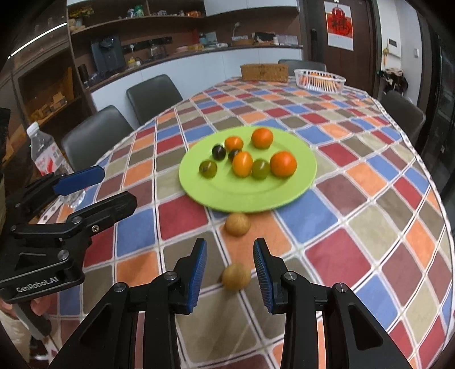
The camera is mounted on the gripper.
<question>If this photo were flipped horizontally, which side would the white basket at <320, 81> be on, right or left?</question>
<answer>Left</answer>
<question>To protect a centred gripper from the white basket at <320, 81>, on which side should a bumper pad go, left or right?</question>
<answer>Right</answer>
